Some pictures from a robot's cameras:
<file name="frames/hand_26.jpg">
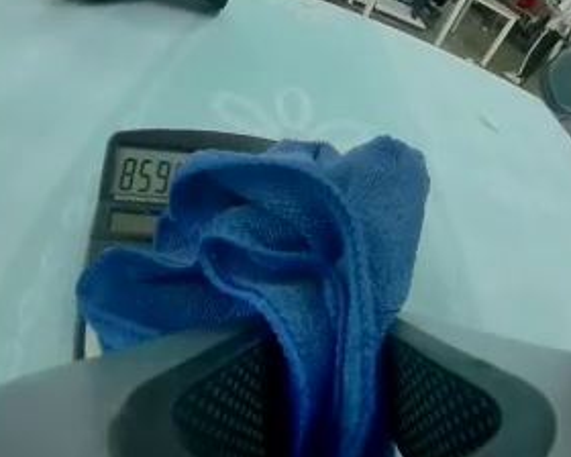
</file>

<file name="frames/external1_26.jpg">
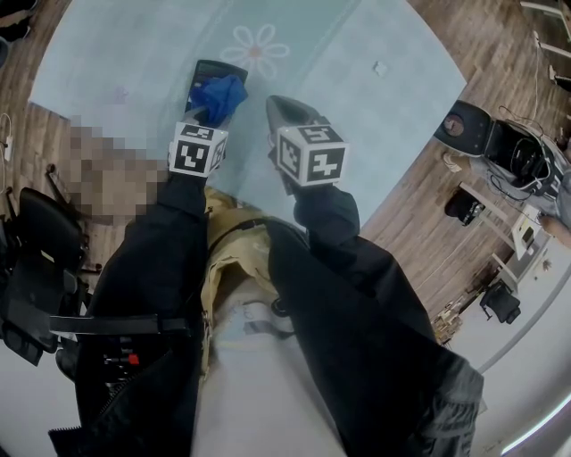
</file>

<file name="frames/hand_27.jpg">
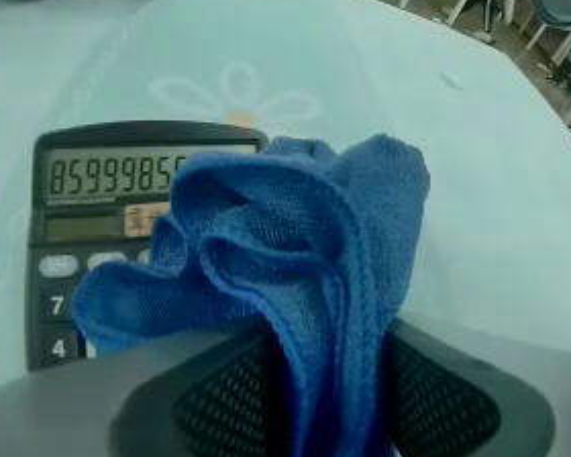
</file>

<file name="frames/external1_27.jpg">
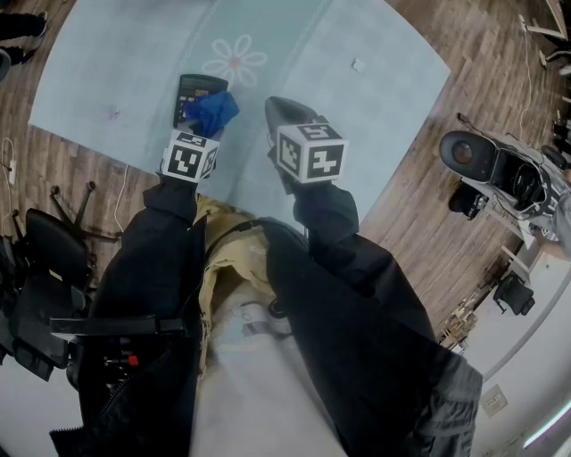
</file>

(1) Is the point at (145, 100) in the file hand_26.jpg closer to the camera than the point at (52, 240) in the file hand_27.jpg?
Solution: nope
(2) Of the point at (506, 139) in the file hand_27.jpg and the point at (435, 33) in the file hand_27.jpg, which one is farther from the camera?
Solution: the point at (435, 33) in the file hand_27.jpg
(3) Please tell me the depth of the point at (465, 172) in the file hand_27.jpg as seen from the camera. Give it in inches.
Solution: 10.3 inches
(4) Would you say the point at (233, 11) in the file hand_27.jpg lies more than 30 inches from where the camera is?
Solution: nope
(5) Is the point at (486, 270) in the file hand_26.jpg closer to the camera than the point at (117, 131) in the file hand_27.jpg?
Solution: nope
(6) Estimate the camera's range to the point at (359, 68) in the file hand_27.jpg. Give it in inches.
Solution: 12.3 inches
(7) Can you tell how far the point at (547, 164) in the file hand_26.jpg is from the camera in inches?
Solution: 13.9 inches
